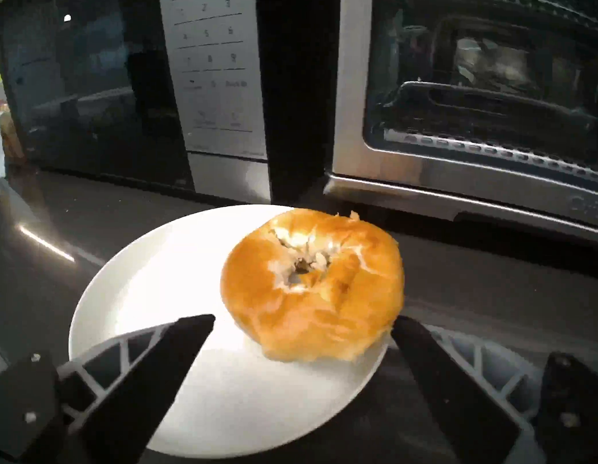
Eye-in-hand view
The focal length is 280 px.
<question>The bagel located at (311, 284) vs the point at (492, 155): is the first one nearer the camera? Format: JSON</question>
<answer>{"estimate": true}</answer>
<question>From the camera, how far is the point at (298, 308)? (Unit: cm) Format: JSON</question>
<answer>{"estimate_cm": 11.4}</answer>
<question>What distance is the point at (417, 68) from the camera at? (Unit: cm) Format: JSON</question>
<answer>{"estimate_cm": 16.0}</answer>
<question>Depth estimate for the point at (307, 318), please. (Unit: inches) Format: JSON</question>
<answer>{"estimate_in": 4.3}</answer>
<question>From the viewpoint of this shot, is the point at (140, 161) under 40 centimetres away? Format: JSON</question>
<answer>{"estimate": true}</answer>
